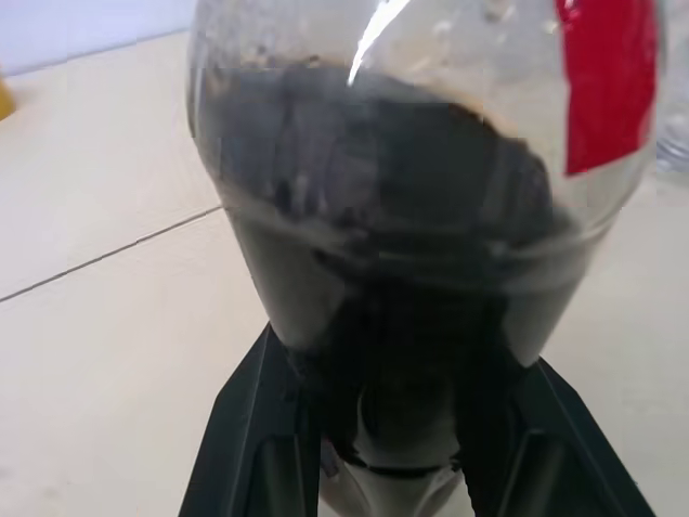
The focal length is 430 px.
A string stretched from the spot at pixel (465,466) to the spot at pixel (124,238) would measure 8.9 inches.
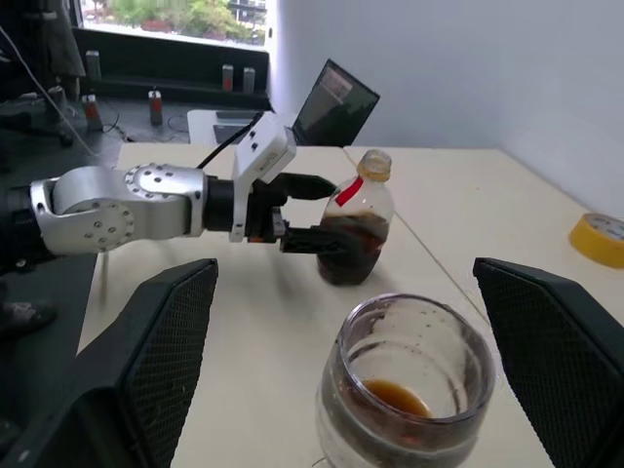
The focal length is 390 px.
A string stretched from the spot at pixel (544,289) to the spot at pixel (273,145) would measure 10.0 inches.
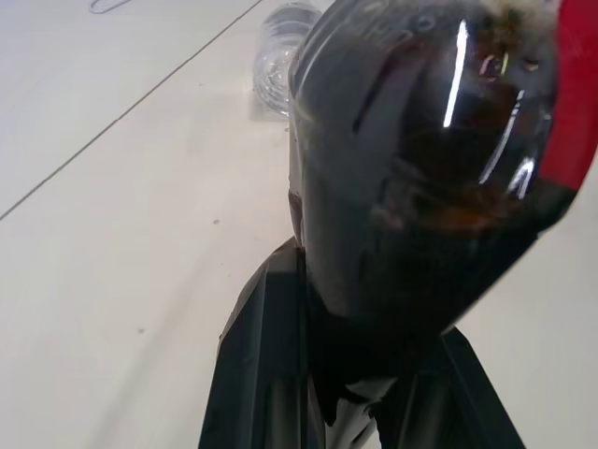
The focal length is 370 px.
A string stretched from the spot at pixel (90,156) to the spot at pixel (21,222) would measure 2.7 inches.
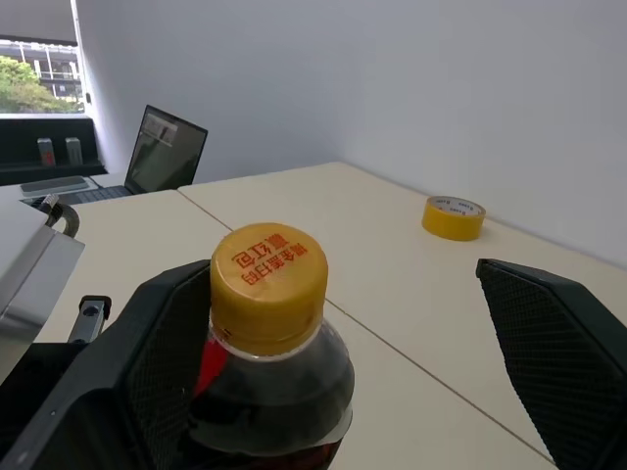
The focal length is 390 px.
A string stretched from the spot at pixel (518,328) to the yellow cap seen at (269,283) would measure 2.2 inches.
